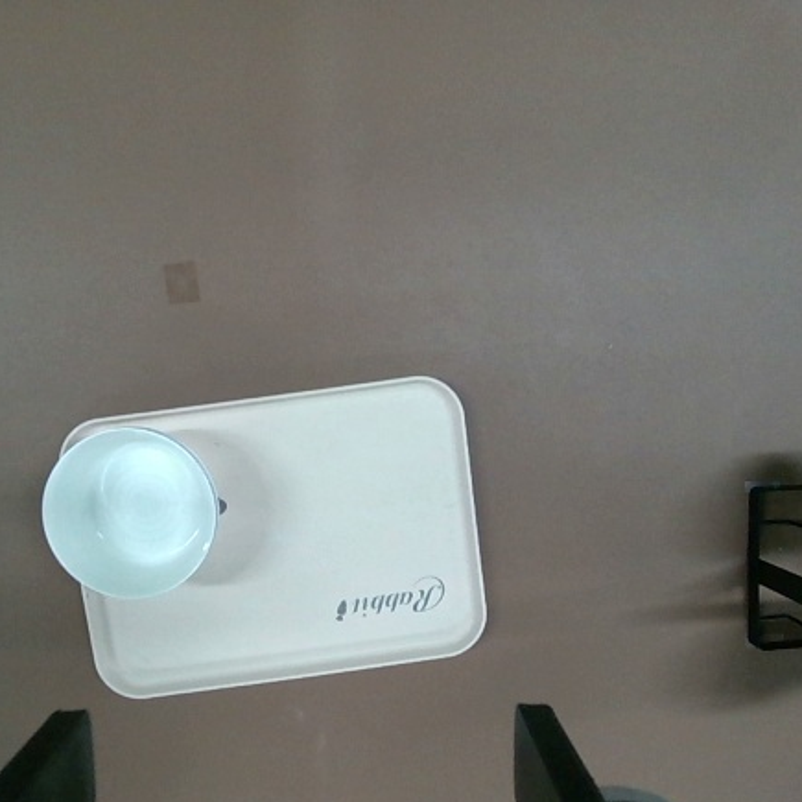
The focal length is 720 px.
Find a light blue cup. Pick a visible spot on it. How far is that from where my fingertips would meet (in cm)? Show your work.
Where the fingertips would meet: at (307, 720), depth ≈ 16.4 cm
Light blue cup: at (131, 502), depth ≈ 53.1 cm
Forward = object depth − fingertip depth = 53.1 − 16.4 = 36.7 cm
Right of the fingertips ≈ -15.4 cm
Down from the fingertips ≈ -2.4 cm
Distance = √(forward² + right² + down²) = √(36.7² + (-15.4)² + (-2.4)²) = 39.9 cm
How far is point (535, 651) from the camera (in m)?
0.57
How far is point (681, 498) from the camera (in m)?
0.56
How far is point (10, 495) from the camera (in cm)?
54.7
